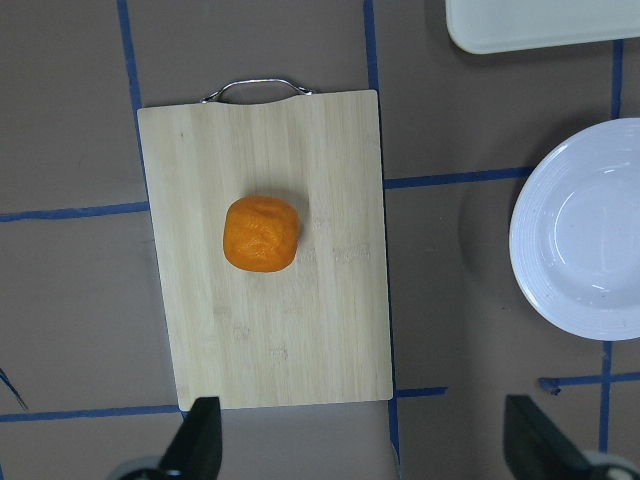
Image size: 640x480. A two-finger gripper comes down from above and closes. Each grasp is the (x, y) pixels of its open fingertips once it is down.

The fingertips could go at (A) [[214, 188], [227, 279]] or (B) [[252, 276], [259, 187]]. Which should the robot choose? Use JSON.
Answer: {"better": "B", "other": "slips"}

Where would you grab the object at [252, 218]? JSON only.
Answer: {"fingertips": [[216, 229], [308, 236]]}

